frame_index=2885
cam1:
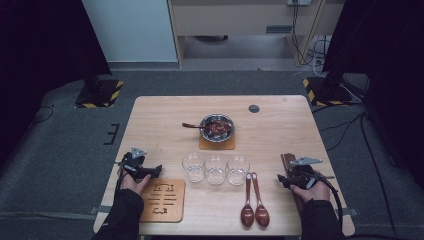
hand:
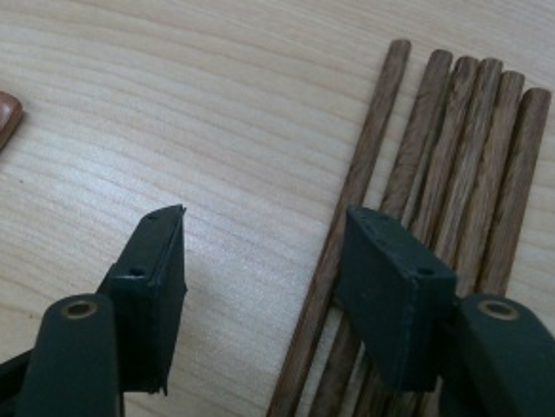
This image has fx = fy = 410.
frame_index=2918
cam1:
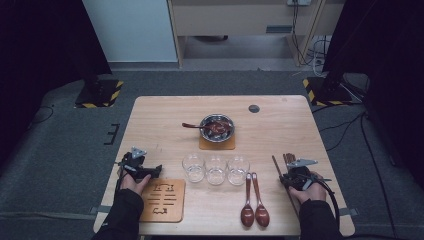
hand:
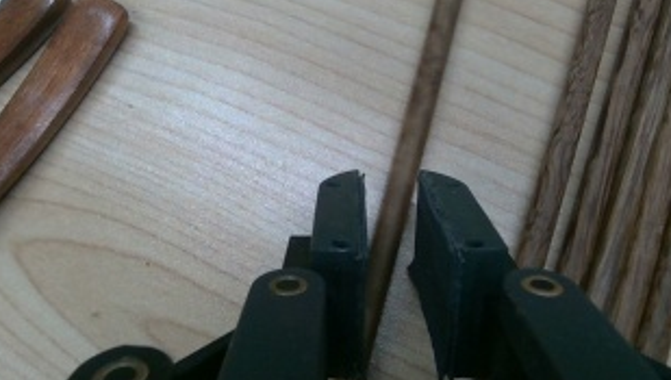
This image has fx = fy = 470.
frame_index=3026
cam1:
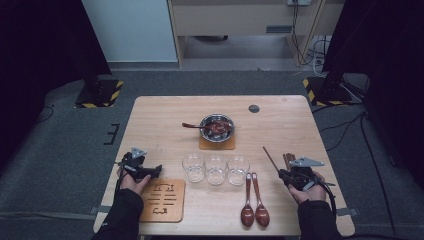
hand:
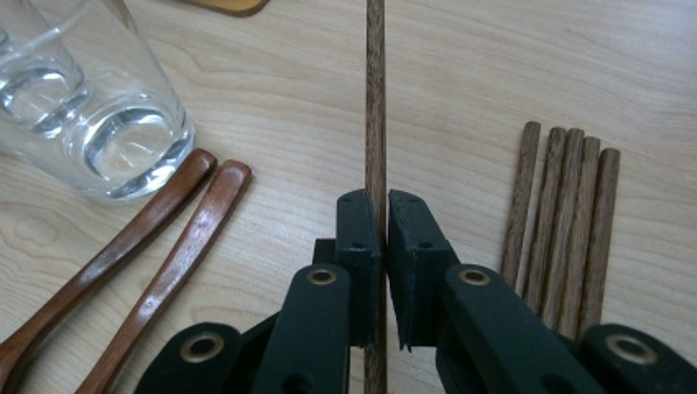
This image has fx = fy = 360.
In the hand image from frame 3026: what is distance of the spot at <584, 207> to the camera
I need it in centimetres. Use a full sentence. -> The camera's distance to the spot at <584, 207> comes out to 14.9 cm.
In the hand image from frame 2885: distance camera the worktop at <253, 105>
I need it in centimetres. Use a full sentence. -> The camera is separated from the worktop at <253, 105> by 13.9 cm.
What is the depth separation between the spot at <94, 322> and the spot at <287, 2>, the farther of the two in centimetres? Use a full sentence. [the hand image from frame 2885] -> Depth-wise, the spot at <287, 2> exceeds the spot at <94, 322> by 9.7 cm.
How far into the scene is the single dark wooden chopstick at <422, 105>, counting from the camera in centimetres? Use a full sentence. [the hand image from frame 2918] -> The camera's distance to the single dark wooden chopstick at <422, 105> comes out to 12.2 cm.
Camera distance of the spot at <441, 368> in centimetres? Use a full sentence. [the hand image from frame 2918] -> The spot at <441, 368> sits 7.9 cm from the camera.
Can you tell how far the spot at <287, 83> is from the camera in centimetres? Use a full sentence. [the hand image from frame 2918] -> The range from the camera to the spot at <287, 83> is 12.8 cm.
